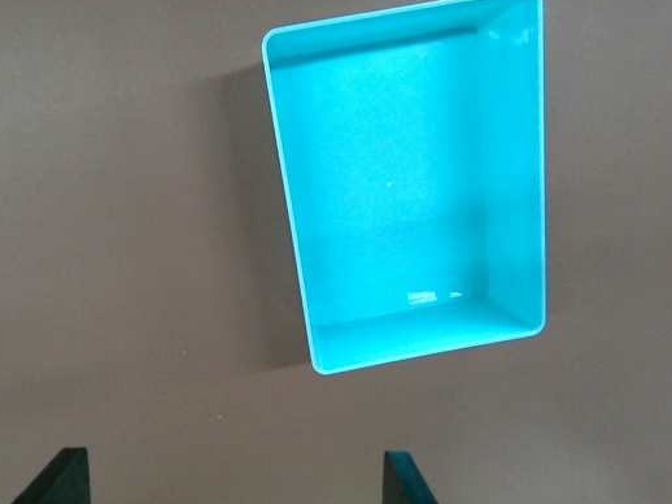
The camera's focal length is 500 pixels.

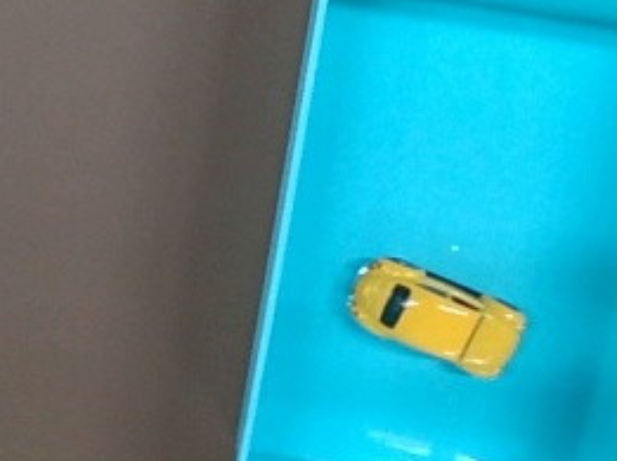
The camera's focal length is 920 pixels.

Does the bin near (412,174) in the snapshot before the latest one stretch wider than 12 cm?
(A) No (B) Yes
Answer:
(B) Yes
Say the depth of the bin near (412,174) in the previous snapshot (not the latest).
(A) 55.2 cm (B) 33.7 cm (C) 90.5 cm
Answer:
(A) 55.2 cm
